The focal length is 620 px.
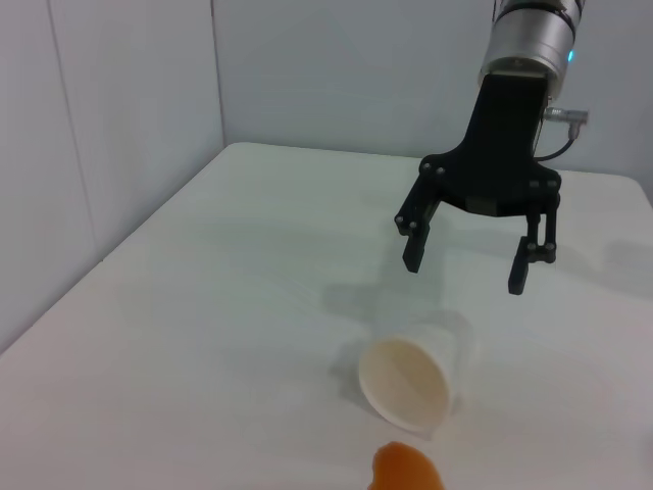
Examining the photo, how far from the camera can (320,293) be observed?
23.46 inches

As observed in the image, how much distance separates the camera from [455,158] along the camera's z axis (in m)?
0.44

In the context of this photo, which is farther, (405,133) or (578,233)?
(405,133)

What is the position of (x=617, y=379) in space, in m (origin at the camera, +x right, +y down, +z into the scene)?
(0.238, 0.105, 0.501)

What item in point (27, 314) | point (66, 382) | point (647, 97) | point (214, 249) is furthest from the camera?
point (647, 97)

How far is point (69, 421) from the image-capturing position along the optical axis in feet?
1.47

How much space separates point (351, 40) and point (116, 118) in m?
0.35

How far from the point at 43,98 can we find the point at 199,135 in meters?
0.34

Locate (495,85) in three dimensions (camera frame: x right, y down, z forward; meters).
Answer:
(0.126, -0.117, 0.449)

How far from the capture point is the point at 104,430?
440mm

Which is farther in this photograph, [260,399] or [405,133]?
[405,133]

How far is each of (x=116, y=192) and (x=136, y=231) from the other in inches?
2.04

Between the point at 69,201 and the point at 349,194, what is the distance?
34.5 centimetres

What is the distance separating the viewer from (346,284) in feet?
2.00

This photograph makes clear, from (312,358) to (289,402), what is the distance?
0.05 m

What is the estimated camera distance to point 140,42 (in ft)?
2.20

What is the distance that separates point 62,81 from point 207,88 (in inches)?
13.06

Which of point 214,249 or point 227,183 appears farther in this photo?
point 227,183

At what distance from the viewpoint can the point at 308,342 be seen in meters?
0.53

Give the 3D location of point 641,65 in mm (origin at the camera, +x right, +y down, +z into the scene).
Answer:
(401, -227, 783)

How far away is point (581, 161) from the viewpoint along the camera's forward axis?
34.03 inches

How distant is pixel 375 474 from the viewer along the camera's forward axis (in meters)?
0.41

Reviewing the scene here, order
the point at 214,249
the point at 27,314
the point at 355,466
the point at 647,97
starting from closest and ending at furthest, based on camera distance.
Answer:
1. the point at 355,466
2. the point at 27,314
3. the point at 214,249
4. the point at 647,97
